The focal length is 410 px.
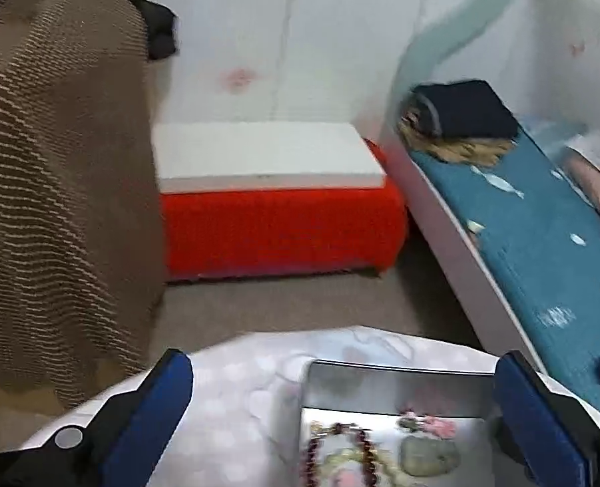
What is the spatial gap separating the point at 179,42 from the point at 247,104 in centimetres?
29.1

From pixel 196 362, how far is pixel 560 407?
25.1 centimetres

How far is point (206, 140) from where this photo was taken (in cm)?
111.5

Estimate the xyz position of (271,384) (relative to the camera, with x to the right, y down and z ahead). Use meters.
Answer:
(-0.022, 0.099, 0.277)

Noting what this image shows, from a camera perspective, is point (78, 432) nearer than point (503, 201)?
Yes

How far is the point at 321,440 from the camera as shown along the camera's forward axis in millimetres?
243

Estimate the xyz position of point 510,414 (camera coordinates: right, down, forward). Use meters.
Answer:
(0.056, 0.047, 0.093)

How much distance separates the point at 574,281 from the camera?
2.605 ft

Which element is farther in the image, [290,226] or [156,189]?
[290,226]

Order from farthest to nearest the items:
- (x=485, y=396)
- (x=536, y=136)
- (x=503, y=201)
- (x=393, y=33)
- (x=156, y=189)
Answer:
(x=536, y=136)
(x=393, y=33)
(x=503, y=201)
(x=156, y=189)
(x=485, y=396)

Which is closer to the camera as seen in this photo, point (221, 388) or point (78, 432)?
point (78, 432)

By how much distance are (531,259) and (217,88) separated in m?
0.978

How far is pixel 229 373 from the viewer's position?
0.278 meters

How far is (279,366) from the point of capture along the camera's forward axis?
0.288 metres

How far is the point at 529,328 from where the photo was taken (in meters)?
0.705

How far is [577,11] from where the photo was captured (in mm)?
1058

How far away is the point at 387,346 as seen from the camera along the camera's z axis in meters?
0.309

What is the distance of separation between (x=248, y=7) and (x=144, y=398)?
3.734 ft

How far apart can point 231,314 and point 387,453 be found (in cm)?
95.5

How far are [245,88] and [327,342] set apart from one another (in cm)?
102.5

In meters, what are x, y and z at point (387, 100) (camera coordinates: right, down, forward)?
(0.279, -0.470, 1.264)

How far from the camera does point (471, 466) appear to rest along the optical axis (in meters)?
0.235

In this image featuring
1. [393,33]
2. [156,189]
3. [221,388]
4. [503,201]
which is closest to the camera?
[221,388]
